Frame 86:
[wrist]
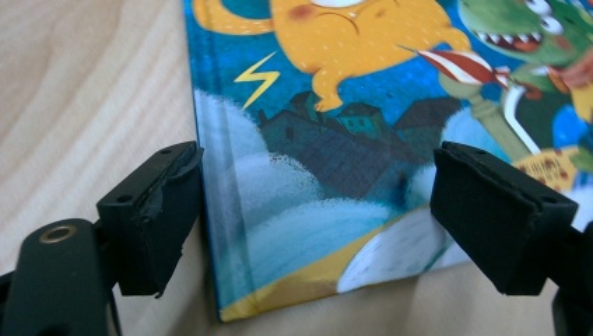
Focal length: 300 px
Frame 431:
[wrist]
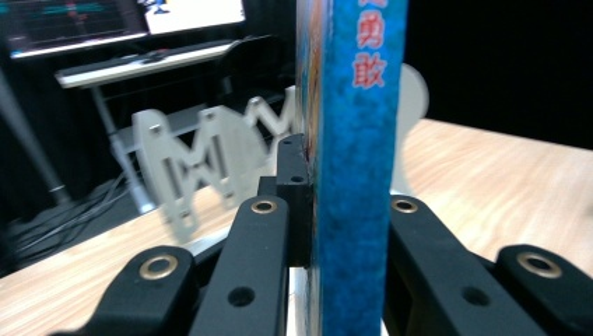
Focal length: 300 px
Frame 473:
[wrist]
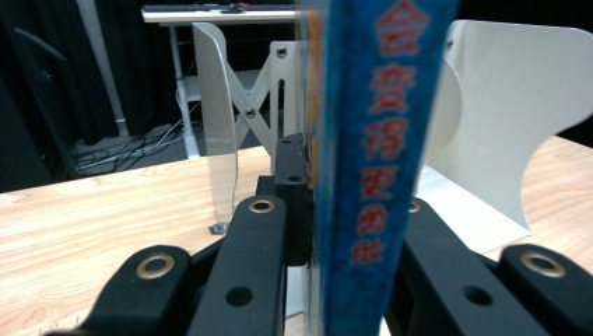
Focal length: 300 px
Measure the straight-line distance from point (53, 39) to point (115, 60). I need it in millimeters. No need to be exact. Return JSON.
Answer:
{"result_mm": 259}
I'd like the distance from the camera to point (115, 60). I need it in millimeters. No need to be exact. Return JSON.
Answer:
{"result_mm": 1606}
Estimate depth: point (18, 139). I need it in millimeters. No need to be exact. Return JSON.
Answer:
{"result_mm": 1119}
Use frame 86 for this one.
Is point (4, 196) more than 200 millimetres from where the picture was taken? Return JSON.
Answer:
{"result": false}
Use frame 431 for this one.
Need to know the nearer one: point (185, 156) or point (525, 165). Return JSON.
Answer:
{"result": "point (185, 156)"}
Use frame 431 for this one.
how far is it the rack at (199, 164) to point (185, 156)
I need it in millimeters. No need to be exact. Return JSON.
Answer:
{"result_mm": 22}
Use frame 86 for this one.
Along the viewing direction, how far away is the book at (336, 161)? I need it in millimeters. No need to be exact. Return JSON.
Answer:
{"result_mm": 102}
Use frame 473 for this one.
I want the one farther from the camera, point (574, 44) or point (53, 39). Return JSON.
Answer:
{"result": "point (53, 39)"}
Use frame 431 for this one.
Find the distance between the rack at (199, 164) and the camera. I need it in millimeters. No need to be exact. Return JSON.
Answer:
{"result_mm": 343}
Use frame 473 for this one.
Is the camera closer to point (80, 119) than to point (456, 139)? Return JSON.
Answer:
{"result": false}
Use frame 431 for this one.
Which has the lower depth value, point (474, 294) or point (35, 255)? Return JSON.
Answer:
{"result": "point (474, 294)"}
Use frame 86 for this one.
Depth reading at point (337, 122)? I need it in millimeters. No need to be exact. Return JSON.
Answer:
{"result_mm": 108}
